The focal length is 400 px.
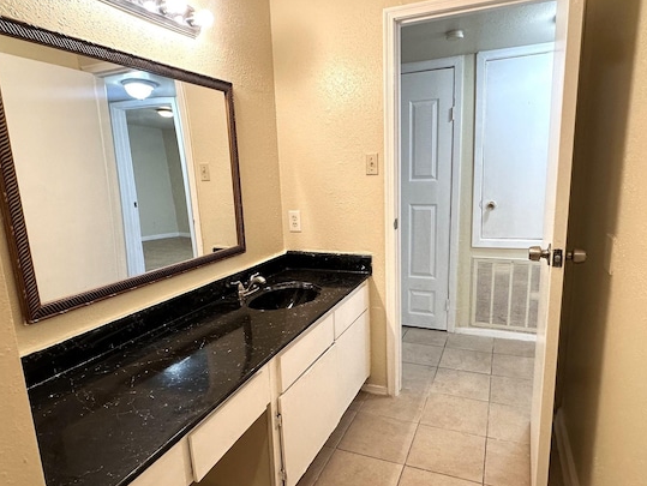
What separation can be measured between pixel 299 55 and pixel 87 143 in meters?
1.26

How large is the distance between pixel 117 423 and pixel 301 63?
187 centimetres

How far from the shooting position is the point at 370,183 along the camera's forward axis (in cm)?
213

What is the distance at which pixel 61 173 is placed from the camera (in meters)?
1.22

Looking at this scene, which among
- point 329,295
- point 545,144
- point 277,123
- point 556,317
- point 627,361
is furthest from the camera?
point 545,144

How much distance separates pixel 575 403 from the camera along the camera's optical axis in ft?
5.39

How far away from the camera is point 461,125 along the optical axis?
2952 mm

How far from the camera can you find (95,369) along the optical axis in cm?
124

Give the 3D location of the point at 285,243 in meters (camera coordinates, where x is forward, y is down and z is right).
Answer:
(2.38, 0.00, -0.23)

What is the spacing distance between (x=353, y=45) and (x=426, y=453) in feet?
6.65

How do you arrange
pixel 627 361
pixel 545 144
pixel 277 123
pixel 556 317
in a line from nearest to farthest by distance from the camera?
pixel 627 361 → pixel 556 317 → pixel 277 123 → pixel 545 144

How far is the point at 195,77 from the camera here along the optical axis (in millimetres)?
1679

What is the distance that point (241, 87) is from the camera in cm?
198

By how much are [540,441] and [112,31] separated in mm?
1996

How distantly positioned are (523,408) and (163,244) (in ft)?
6.68

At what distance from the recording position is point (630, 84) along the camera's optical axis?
42.9 inches

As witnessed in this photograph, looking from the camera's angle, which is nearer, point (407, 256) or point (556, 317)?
point (556, 317)

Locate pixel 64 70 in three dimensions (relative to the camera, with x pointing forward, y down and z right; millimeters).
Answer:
(1224, -512, -769)

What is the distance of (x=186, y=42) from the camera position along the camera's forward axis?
1644 mm

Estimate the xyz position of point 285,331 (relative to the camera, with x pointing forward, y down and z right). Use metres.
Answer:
(1.44, 0.32, -0.14)

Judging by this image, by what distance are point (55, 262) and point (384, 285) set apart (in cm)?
153

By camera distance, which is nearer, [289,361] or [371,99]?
[289,361]

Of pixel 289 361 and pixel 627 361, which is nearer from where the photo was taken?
pixel 627 361
